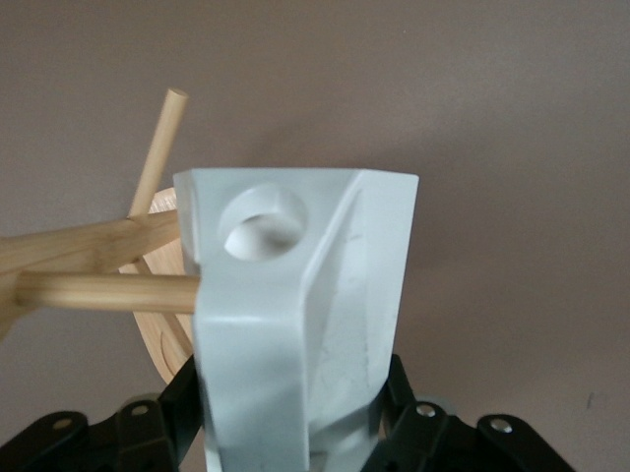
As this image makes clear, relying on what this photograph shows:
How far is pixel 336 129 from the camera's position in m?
0.365

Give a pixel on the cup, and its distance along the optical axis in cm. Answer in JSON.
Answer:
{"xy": [296, 315], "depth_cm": 9.1}

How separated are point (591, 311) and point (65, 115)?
57.0 centimetres

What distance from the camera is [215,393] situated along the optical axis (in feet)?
0.323

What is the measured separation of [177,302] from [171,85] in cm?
30.2

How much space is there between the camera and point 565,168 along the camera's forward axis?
40.3cm

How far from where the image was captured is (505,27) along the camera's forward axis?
37.6 cm

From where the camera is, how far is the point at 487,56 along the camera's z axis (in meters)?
0.377

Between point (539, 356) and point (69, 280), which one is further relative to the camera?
point (539, 356)

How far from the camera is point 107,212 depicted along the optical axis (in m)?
0.345

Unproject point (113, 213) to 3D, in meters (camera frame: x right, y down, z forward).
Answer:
(-0.186, -0.024, 0.346)

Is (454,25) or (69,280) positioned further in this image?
(454,25)

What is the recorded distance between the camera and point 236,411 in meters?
0.101

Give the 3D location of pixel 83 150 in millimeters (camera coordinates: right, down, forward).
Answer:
(-208, -79, 336)

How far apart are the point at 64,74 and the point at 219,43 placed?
135 millimetres

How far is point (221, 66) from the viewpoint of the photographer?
0.344 metres

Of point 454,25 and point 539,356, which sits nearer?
point 454,25

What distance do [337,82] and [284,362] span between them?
1.058ft
